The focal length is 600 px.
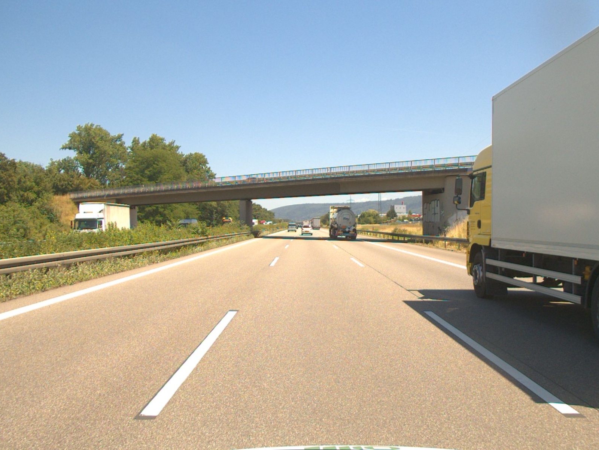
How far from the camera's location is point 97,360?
6878 mm

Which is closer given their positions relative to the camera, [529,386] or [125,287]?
[529,386]

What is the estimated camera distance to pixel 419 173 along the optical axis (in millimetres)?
57167

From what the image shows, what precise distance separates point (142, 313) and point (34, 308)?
2113mm

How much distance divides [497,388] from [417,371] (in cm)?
95

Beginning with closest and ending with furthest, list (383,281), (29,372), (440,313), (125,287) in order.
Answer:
(29,372) < (440,313) < (125,287) < (383,281)

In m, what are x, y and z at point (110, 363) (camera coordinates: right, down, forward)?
(-2.09, 1.47, 6.78)

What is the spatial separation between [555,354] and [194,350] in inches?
174

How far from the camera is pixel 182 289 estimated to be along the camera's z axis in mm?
14325

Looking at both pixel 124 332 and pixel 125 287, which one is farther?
pixel 125 287

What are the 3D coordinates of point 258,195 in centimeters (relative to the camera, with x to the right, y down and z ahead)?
(-497, -338, 7412)

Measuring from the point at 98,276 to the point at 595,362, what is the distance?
1381 cm

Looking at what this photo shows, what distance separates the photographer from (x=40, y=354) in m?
7.20

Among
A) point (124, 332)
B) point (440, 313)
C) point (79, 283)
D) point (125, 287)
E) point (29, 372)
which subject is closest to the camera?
point (29, 372)

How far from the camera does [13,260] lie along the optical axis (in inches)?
517

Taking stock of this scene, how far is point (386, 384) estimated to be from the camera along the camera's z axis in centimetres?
586

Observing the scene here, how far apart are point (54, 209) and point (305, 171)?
3591cm

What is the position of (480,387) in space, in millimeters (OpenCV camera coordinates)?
(1739, 1487, 5769)

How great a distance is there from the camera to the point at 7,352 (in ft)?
24.1

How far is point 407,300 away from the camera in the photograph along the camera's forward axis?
12.5m

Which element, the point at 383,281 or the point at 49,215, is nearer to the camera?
the point at 383,281

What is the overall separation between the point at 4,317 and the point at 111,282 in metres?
5.54

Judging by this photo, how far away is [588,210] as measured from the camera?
800 cm
